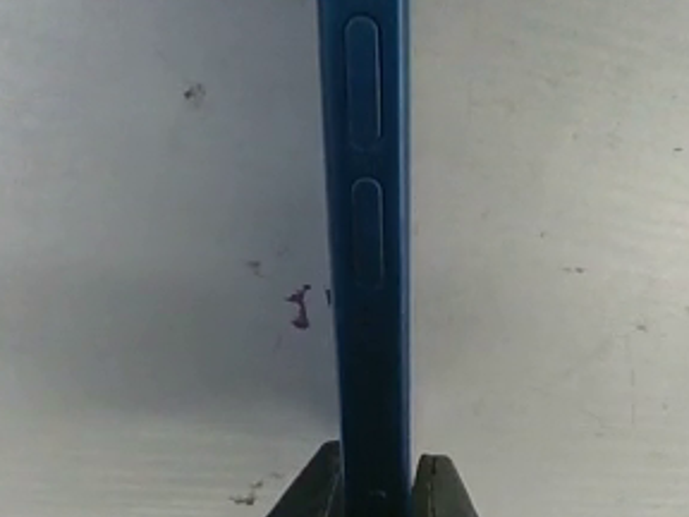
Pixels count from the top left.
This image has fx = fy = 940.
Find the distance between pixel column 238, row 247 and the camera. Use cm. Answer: That's 16.9 centimetres.
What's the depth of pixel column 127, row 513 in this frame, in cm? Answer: I'd say 18.7 centimetres.
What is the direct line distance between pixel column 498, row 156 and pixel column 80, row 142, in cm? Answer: 7.1 centimetres or so.
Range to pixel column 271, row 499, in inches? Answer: It's roughly 7.5 inches from the lens.
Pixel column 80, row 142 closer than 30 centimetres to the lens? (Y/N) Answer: Y.
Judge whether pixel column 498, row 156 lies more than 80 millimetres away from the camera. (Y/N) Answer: Y.
